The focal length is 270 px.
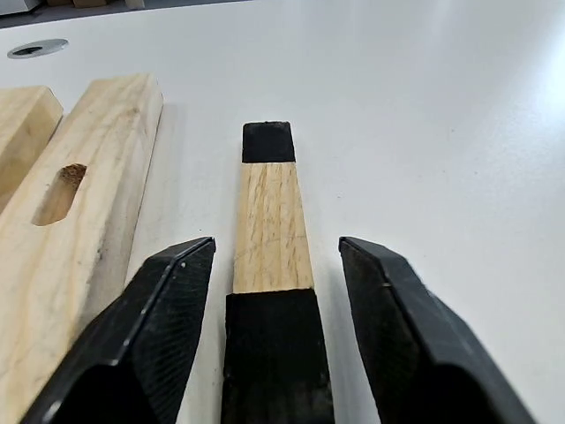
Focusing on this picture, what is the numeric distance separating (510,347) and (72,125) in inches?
8.07

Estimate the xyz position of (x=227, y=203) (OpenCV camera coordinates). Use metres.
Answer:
(-0.025, -0.012, 0.129)

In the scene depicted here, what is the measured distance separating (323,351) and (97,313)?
0.069m

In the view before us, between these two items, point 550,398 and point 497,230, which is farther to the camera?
point 497,230

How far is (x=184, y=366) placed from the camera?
7.5 centimetres

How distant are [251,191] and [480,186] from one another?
0.371ft

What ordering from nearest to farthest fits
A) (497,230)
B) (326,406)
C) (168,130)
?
(326,406) < (497,230) < (168,130)

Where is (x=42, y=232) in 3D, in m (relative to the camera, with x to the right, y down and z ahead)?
(-0.082, 0.001, 0.092)

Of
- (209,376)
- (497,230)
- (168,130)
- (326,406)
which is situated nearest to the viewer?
(326,406)

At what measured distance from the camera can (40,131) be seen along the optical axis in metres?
0.147

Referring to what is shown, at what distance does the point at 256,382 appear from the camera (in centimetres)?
6.9

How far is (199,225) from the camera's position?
121 millimetres

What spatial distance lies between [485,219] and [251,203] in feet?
0.342

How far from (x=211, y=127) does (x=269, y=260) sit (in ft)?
0.379

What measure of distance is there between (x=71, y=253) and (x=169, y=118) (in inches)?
4.85

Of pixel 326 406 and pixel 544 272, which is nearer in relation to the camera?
pixel 326 406

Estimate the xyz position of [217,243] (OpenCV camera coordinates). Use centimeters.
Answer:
(-2.7, 0.6, 11.6)

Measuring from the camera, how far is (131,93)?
152 millimetres

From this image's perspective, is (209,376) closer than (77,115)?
Yes

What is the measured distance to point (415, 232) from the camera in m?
0.116

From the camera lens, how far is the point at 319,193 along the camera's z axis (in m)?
0.133

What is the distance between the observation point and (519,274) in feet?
0.336

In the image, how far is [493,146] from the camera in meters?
0.152
